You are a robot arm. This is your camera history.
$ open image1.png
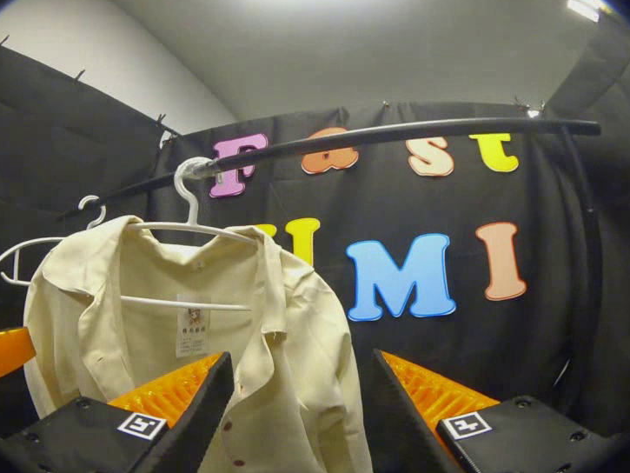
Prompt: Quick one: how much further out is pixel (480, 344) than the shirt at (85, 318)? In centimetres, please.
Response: 57.1

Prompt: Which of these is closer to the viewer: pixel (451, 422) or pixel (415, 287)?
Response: pixel (451, 422)

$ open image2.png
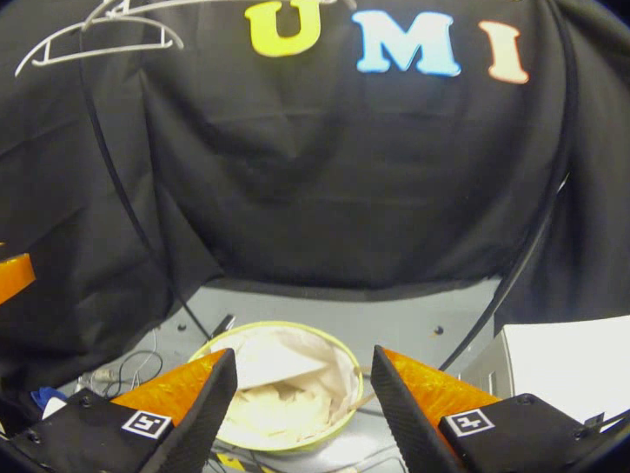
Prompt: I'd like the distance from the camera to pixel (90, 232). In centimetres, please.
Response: 87.9

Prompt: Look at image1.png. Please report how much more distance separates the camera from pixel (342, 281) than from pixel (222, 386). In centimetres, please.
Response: 77.9

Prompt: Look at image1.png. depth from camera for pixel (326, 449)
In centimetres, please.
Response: 30.8

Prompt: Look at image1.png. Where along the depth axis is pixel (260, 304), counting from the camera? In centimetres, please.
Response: 28.8

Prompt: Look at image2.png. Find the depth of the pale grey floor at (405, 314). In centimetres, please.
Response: 104.9

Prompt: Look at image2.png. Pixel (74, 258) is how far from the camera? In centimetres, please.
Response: 82.3

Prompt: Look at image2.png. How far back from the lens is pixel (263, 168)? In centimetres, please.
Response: 98.6

